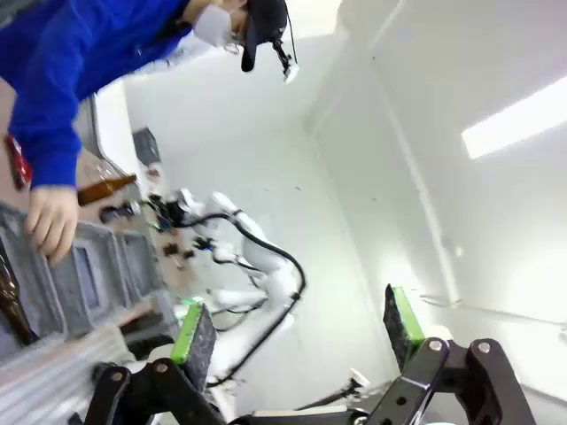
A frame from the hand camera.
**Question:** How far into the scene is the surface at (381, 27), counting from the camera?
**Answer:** About 195.5 cm.

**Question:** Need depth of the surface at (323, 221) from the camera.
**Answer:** About 398.5 cm.

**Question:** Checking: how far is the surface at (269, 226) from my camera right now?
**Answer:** About 391.5 cm.

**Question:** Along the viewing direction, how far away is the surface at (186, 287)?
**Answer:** About 265.6 cm.

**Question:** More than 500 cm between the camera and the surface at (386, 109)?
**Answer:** No.

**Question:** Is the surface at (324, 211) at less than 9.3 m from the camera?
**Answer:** Yes.

